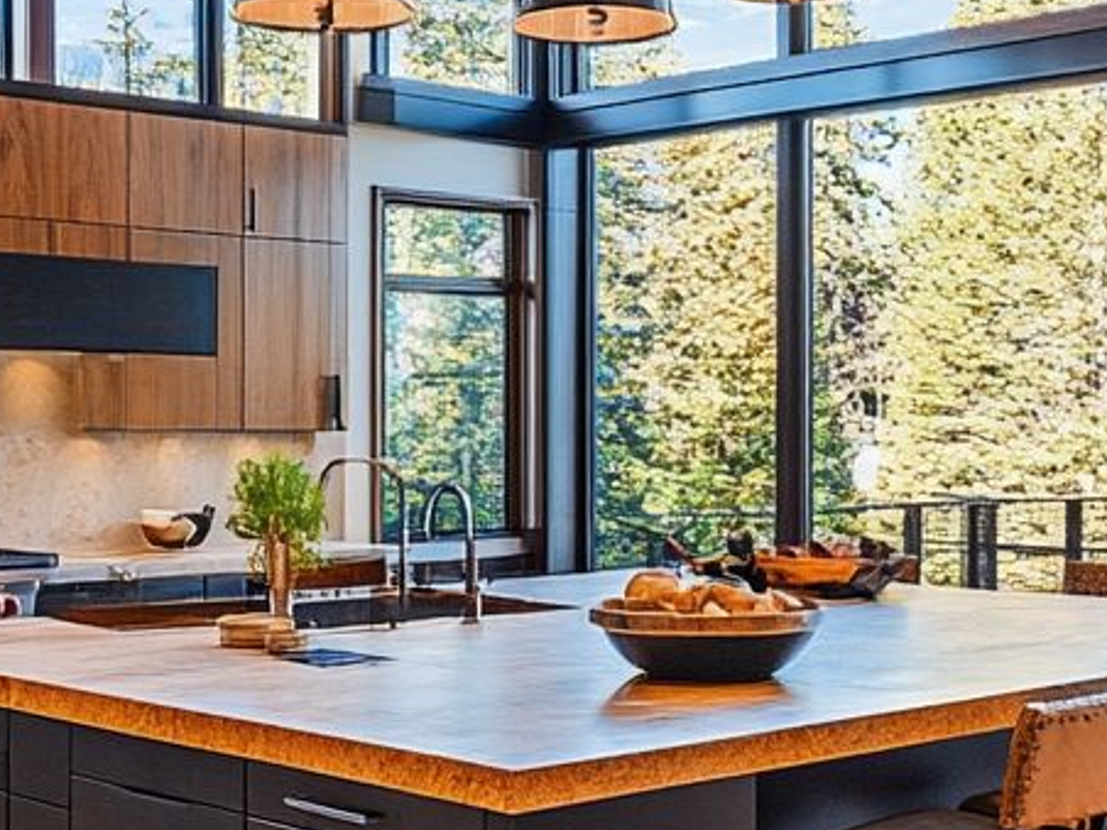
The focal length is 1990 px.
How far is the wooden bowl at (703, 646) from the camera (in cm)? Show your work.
Endpoints: (591, 622), (817, 623)
Physical span: about 38.3 cm
Span in the image = sqrt((817 - 591)^2 + (623 - 622)^2) = 226 px
Distance from the camera = focal length * physical span / span in the image = 1990 * 38.3 / 226 = 337.2 cm
